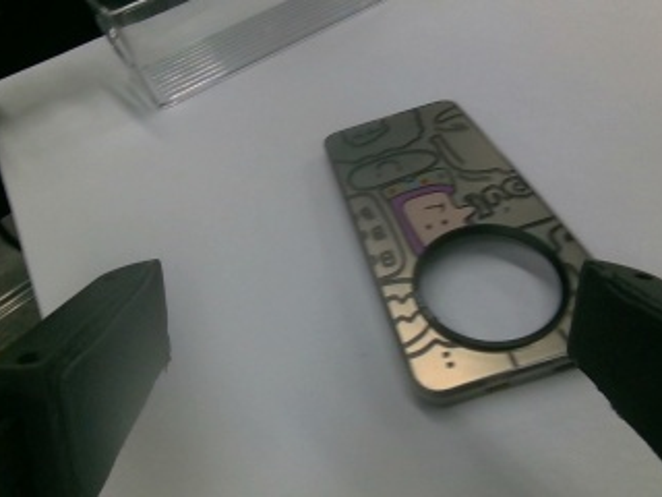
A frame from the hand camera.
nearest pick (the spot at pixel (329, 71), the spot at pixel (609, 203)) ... the spot at pixel (609, 203)
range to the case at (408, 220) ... 7.8 inches
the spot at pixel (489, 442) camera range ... 5.5 inches
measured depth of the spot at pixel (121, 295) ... 3.1 inches
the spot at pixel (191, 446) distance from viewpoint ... 6.3 inches
